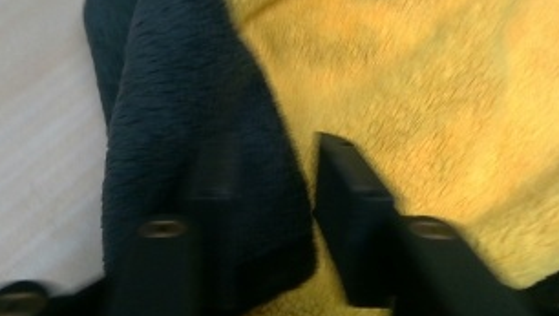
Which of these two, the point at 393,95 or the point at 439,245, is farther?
the point at 393,95

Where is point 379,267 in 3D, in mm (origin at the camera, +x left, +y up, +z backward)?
(-19, -21, -80)

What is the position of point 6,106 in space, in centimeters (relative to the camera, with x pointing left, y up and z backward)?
(10.0, 1.9, -13.4)

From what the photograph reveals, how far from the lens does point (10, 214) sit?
0.399ft

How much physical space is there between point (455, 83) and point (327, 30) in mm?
51

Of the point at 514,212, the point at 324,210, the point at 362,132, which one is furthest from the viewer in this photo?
the point at 362,132

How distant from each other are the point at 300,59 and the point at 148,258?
10.7 centimetres

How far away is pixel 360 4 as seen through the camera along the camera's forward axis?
160mm

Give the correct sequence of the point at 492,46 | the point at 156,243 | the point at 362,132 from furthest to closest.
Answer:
the point at 492,46
the point at 362,132
the point at 156,243

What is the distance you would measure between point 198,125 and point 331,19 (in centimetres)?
8.2

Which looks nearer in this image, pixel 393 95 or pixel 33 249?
pixel 33 249

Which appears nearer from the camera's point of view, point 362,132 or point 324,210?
point 324,210

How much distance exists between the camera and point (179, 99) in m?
0.10

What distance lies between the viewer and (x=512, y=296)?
0.06m

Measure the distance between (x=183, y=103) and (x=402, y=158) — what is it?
76mm

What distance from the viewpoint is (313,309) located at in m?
0.10

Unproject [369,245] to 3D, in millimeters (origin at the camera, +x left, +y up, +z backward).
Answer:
(-17, -17, -79)

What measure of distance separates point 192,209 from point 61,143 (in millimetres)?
85

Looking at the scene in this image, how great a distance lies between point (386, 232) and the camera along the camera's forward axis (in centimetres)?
7.8

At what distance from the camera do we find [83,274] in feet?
0.38

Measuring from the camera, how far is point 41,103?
5.36 inches

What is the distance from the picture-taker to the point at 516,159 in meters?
0.14

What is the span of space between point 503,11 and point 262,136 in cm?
12.0
